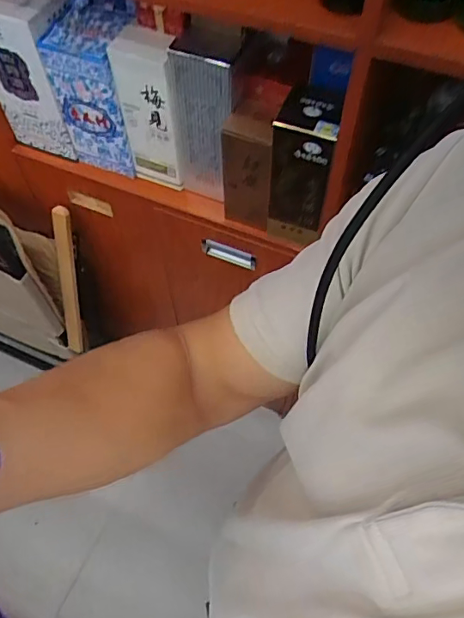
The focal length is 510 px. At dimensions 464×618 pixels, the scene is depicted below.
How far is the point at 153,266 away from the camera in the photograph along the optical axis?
119.4cm

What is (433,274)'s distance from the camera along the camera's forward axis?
0.788 feet

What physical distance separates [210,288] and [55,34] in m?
0.550

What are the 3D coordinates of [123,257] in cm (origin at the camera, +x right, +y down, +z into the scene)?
(-25.7, -12.1, 121.3)

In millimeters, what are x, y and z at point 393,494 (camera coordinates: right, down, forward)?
(70, 81, 223)

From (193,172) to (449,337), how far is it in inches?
29.03

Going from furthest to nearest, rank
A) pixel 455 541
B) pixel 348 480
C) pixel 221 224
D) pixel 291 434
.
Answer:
pixel 221 224 > pixel 291 434 > pixel 348 480 > pixel 455 541

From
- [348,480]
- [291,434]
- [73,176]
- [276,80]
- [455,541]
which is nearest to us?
[455,541]

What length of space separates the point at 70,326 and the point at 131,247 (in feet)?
1.105

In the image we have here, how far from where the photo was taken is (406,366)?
0.237 metres

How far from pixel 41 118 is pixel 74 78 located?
16.6 centimetres

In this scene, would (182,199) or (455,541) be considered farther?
(182,199)

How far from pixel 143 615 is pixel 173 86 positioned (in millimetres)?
1331

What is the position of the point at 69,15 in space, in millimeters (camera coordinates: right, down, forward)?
(-267, -482, 844)

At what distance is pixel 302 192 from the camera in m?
0.754

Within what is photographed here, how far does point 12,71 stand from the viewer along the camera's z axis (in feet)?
2.925

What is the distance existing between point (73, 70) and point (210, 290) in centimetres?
50.2

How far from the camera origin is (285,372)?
0.327 meters

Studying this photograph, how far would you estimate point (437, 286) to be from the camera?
0.237m

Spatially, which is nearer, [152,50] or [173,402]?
[173,402]

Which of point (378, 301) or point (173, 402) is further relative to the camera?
point (173, 402)

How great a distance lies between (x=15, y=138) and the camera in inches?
41.30

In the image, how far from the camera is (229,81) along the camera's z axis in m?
0.742
